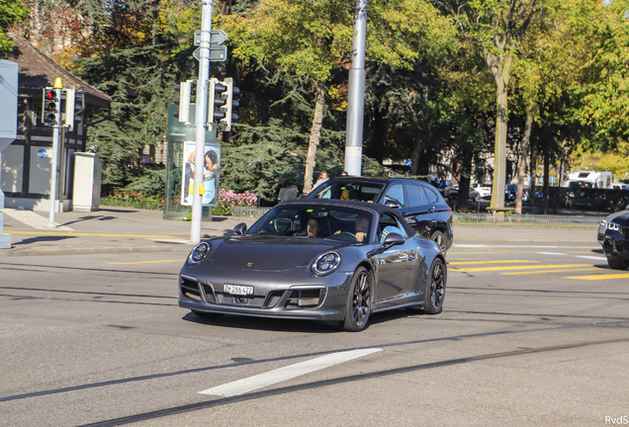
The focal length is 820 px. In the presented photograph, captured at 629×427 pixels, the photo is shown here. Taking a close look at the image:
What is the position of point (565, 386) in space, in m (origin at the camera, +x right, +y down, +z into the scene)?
(1.94, 1.34, 6.32)

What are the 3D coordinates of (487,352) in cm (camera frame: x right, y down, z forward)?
(163, 131, 771)

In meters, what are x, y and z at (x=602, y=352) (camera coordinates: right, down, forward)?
(2.82, 1.36, 7.99)

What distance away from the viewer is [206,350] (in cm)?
719

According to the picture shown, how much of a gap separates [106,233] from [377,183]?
349 inches

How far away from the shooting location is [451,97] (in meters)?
42.8

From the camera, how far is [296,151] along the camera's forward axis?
3853 centimetres

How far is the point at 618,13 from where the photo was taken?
1515 inches

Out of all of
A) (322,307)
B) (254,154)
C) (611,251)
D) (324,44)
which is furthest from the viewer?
(254,154)

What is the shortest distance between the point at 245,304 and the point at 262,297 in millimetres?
202

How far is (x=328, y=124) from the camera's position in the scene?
135ft

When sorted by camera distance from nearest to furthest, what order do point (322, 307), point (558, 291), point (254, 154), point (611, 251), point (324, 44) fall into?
1. point (322, 307)
2. point (558, 291)
3. point (611, 251)
4. point (324, 44)
5. point (254, 154)

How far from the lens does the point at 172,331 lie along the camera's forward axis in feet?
26.7

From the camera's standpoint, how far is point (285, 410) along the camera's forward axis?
207 inches

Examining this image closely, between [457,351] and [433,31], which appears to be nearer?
[457,351]

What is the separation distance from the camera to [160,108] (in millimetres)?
39250

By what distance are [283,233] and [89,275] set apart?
200 inches

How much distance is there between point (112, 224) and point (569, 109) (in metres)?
27.7

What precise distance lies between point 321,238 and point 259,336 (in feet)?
4.72

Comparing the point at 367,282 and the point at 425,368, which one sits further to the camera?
the point at 367,282

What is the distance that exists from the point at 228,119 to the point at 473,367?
13.8 m

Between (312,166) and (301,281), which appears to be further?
(312,166)

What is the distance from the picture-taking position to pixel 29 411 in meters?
5.04
